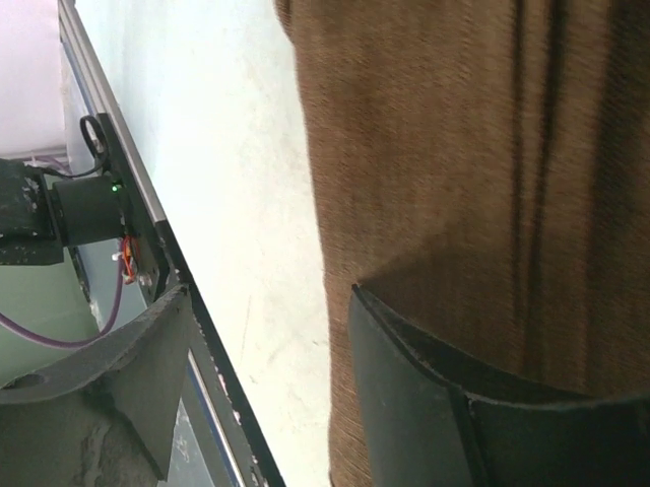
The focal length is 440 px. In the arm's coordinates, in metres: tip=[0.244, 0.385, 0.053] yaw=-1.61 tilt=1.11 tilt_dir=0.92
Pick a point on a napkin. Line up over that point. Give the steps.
Napkin: pixel (500, 152)
Going straight down, the gripper lands at: (323, 278)
Gap right in the image: about 0.053 m
Gap up in the image: about 0.052 m
Image right, in the arm's axes = (cos(yaw), sin(yaw)) = (cos(-1.61), sin(-1.61)) = (-0.039, -0.999)
Image up, in the arm's axes = (-sin(yaw), cos(yaw)) = (0.999, -0.039)
Move = gap right * image right + gap up * image up = 0.053 * (-0.039, -0.999) + 0.052 * (0.999, -0.039) = (0.050, -0.055) m
New position = tip + move = (0.244, 0.385) + (0.050, -0.055) = (0.294, 0.330) m
Length of the move = sqrt(0.050^2 + (-0.055)^2) = 0.074 m
Lined up to begin with (within 0.02 m)? 0.074 >= 0.02, so no
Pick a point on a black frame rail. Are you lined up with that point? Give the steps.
Black frame rail: pixel (144, 223)
Going straight down, the gripper lands at: (323, 278)
Gap right in the image: about -0.264 m
Gap up in the image: about -0.052 m, ignoring height (the point only appears above the landing spot because of the viewpoint)
Image right, in the arm's axes = (cos(yaw), sin(yaw)) = (cos(-1.61), sin(-1.61)) = (-0.039, -0.999)
Image up, in the arm's axes = (-sin(yaw), cos(yaw)) = (0.999, -0.039)
Move = gap right * image right + gap up * image up = -0.264 * (-0.039, -0.999) + (-0.052) * (0.999, -0.039) = (-0.042, 0.266) m
New position = tip + move = (0.244, 0.385) + (-0.042, 0.266) = (0.202, 0.651) m
Length of the move = sqrt((-0.042)^2 + 0.266^2) = 0.269 m
Lined up (within 0.02 m)? 0.269 >= 0.02, so no
